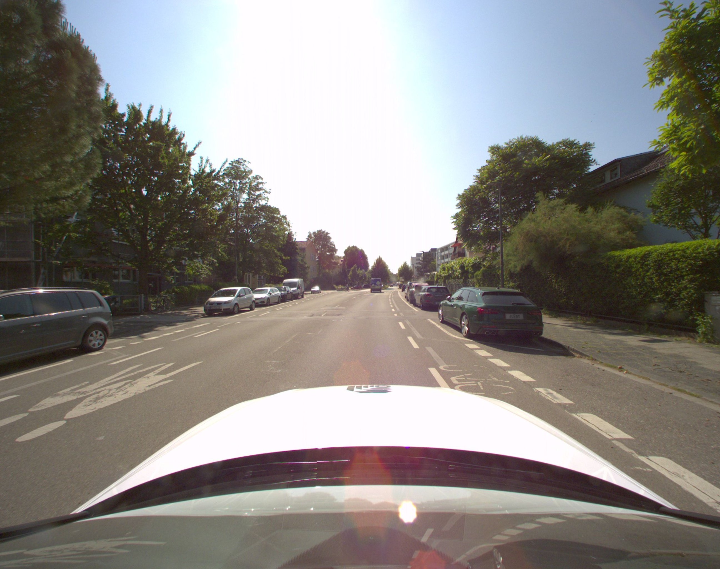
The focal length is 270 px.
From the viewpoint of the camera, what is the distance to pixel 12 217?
7623 millimetres

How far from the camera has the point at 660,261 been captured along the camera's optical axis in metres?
7.01

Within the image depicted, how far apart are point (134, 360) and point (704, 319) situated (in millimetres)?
12514

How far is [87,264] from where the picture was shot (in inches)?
659

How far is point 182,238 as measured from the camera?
1740cm

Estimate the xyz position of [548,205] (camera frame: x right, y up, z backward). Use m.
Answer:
(7.31, 3.02, -10.71)

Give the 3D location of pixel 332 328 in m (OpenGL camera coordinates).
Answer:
(-1.12, -1.53, -9.13)

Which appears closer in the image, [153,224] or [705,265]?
[705,265]

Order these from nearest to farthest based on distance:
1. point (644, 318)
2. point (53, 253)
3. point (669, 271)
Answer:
point (669, 271)
point (644, 318)
point (53, 253)

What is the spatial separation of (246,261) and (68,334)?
98.5 feet

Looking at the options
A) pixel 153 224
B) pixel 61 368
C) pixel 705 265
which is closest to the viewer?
pixel 61 368

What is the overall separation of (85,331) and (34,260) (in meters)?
12.7

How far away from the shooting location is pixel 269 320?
38.3ft

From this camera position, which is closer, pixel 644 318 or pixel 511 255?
pixel 644 318

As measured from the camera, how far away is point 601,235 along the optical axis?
949 centimetres

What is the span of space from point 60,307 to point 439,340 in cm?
940

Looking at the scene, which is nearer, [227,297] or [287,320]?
[287,320]

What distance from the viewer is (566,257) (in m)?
11.0

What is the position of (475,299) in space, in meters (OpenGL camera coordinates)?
(3.03, -0.45, -7.39)

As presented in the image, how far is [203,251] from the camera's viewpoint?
17.4m

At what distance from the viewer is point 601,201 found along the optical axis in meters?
14.6

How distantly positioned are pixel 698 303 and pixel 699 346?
4.39ft

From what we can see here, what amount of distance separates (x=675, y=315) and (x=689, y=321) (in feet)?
0.94
